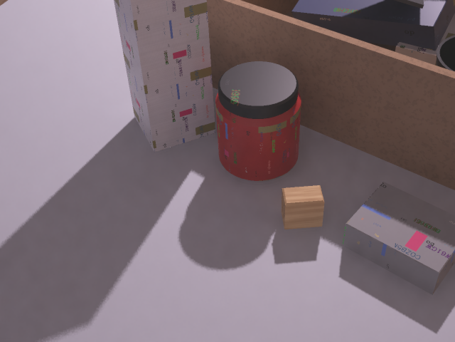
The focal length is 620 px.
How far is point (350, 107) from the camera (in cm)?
62.7
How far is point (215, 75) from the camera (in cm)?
72.7
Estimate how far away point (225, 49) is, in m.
0.692
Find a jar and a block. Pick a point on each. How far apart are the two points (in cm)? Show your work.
Jar: at (258, 120), depth ≈ 56.9 cm
Block: at (302, 206), depth ≈ 55.6 cm
Offset in the image plane ≈ 8.7 cm
Depth offset = 56.9 − 55.6 = 1.3 cm
Straight-line distance = √(offset in the image plane² + depth offset²) = √(8.7² + 1.3²) = 8.8 cm
